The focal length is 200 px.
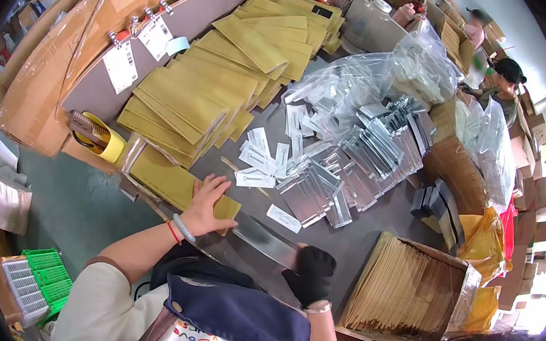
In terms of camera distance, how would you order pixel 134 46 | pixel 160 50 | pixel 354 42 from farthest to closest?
pixel 354 42, pixel 160 50, pixel 134 46

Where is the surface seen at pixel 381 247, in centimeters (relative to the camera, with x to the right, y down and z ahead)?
(29.0, 20.8, 46.0)

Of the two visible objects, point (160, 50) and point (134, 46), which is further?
point (160, 50)

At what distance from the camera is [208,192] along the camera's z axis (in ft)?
1.35

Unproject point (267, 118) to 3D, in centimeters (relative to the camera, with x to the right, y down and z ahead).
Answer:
(-1.5, -13.7, 52.3)

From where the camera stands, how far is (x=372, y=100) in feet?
1.77

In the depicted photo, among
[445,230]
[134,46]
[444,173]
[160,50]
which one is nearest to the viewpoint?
[134,46]

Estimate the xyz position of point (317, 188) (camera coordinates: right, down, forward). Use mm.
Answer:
(108, 43, 481)

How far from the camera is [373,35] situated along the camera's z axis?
1.944 feet

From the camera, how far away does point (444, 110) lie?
19.43 inches

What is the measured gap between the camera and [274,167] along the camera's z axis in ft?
1.61

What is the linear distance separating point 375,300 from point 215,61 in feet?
2.55

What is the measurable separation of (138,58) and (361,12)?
0.72m

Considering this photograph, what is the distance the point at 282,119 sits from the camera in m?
0.53

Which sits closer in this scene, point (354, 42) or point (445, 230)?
point (445, 230)

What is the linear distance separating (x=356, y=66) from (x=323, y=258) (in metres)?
0.57

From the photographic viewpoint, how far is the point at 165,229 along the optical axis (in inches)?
12.64

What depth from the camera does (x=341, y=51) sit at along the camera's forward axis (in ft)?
2.08

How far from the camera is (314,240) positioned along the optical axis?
46.6cm

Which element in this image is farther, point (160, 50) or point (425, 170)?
point (425, 170)

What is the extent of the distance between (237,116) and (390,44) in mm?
778

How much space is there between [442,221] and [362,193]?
1.089 ft

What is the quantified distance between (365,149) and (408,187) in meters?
0.28
